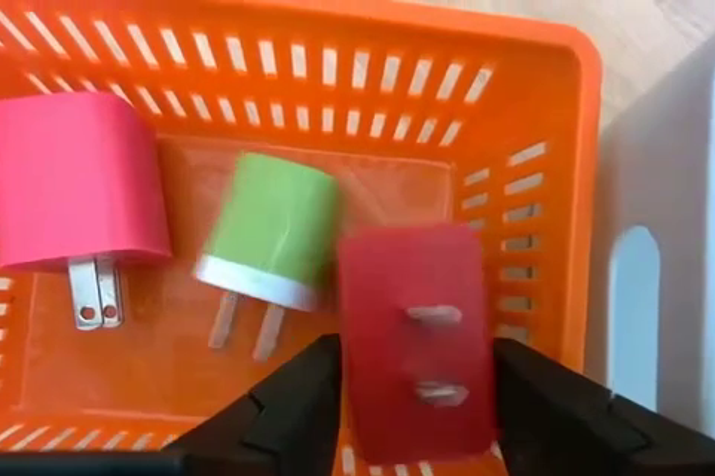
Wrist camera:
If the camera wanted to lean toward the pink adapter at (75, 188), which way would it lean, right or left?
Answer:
left
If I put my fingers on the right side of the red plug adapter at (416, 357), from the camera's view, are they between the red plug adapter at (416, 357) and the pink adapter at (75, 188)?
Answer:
no
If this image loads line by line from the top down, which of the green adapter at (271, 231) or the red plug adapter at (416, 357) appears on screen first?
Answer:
the green adapter
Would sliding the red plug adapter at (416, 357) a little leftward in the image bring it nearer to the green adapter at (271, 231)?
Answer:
yes
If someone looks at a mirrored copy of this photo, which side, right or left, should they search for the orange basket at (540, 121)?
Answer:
left
